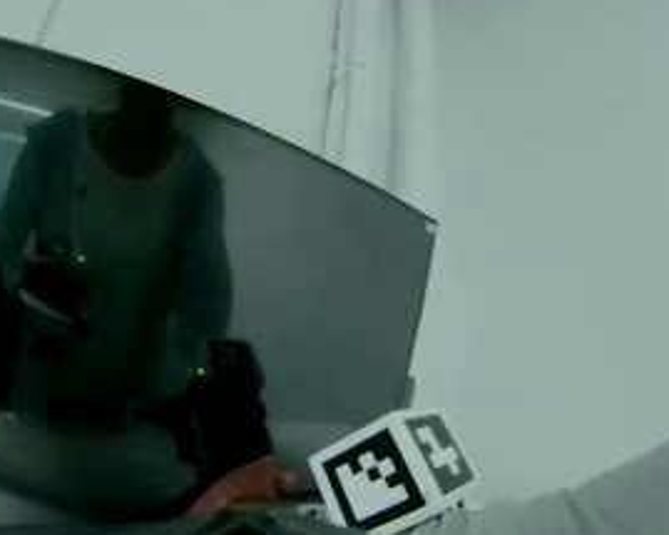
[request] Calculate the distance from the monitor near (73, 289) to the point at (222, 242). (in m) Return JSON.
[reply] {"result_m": 0.119}
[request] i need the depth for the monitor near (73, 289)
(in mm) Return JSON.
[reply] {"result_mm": 210}
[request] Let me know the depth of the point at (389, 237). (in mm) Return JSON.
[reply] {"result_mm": 425}
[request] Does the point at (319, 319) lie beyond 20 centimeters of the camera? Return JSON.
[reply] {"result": true}
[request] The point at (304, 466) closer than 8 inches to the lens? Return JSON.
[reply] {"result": false}
